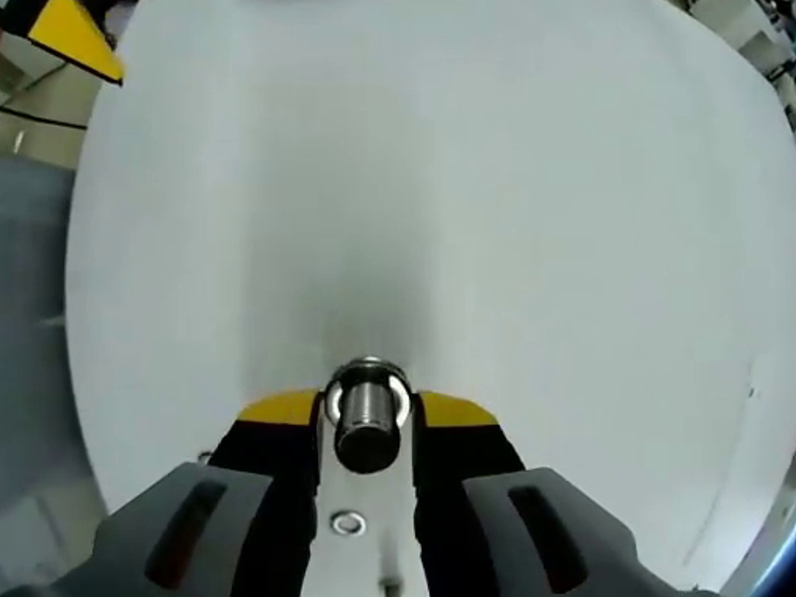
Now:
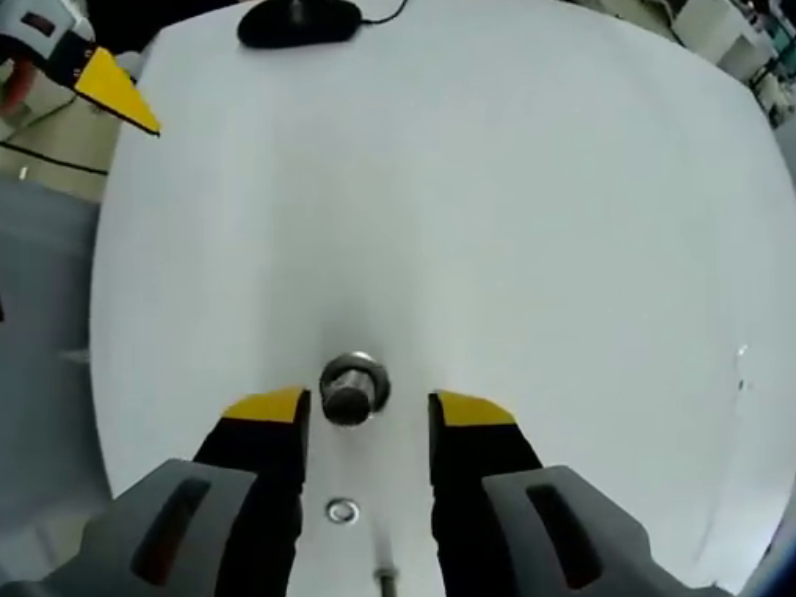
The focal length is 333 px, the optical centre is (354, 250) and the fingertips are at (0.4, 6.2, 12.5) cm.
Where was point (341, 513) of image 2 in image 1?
[346, 525]
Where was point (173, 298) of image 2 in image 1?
[152, 274]
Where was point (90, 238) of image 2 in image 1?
[65, 206]
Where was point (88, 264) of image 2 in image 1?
[63, 233]
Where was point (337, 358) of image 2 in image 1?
[350, 361]
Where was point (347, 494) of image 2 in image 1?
[353, 506]
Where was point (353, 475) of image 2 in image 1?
[361, 485]
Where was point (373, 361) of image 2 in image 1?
[384, 361]
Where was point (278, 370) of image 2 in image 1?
[272, 360]
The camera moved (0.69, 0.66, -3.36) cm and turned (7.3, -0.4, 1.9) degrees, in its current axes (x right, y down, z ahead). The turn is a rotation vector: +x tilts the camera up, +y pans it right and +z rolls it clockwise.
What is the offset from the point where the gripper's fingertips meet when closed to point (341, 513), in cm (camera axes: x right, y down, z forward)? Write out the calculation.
Same point in image 1: (346, 525)
Lens distortion: too large to triangulate
Depth by eye ≈ 15.2 cm
Right of the camera ≈ -0.7 cm
Down from the camera ≈ 15.6 cm
Offset = (right, down, depth) - fingertips = (-0.7, 15.6, 15.2) - (0.4, 6.2, 12.5) = (-1.1, 9.4, 2.7) cm
Between the fingers? no
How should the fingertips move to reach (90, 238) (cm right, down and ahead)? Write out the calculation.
Same point in image 1: (65, 206)
Lens distortion: too large to triangulate
Depth by eye ≈ 21.7 cm
Right of the camera ≈ -22.5 cm
Down from the camera ≈ -1.0 cm
Offset = (right, down, depth) - fingertips = (-22.5, -1.0, 21.7) - (0.4, 6.2, 12.5) = (-22.9, -7.2, 9.2) cm
Between the fingers? no
